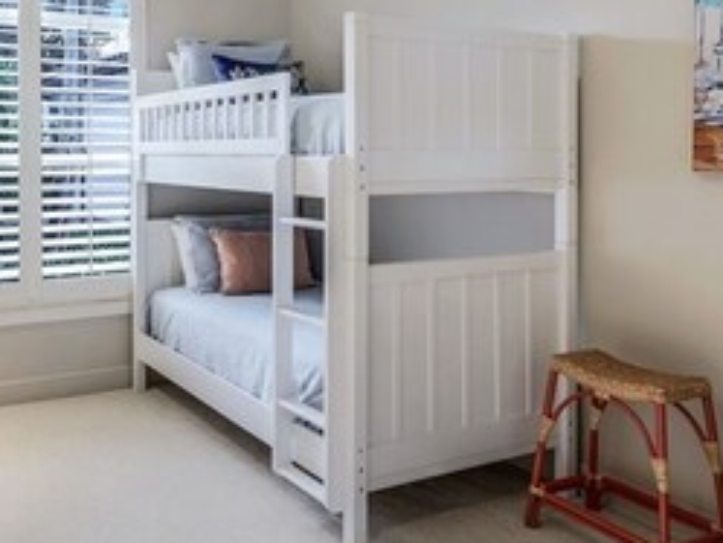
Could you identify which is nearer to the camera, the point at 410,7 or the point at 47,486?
the point at 47,486

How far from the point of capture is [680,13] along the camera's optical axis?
277 cm

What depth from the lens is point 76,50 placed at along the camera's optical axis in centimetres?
379

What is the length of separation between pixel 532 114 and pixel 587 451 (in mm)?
1226

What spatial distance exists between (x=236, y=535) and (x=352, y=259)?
1025 mm

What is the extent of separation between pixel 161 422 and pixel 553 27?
244 centimetres

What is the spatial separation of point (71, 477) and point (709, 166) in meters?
2.53

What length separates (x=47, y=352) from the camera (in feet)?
12.9

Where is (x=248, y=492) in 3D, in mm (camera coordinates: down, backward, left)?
(820, -3095, 457)

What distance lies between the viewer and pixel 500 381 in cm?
303

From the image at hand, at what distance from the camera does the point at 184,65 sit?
3.85 meters

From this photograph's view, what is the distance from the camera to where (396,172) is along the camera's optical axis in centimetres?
262

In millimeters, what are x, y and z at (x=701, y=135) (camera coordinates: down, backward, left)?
(-457, -2744, -1046)

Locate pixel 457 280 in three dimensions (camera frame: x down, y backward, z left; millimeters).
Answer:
(14, -2865, -299)

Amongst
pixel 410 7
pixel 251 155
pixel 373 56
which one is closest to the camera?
pixel 373 56

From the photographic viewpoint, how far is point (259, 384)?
3.07 metres

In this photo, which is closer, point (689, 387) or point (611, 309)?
point (689, 387)

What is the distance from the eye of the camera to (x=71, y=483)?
303 cm

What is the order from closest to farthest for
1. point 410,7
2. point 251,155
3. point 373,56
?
point 373,56 → point 251,155 → point 410,7

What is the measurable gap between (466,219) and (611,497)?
3.98ft

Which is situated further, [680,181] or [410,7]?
[410,7]

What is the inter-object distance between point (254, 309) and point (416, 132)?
1.24 metres

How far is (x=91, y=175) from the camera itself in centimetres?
392
